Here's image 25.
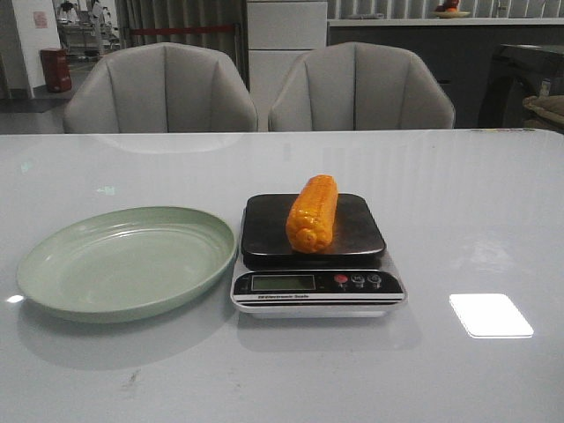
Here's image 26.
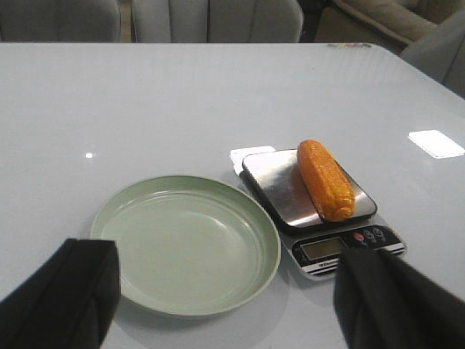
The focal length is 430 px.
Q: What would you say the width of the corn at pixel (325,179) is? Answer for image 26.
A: 4.7 centimeters.
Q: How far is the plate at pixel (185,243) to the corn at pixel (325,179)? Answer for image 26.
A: 17.4 centimeters.
